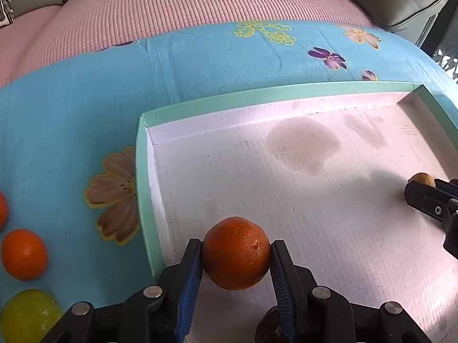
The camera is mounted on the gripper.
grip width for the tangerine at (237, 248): 3.1 centimeters
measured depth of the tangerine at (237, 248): 10.2 centimeters
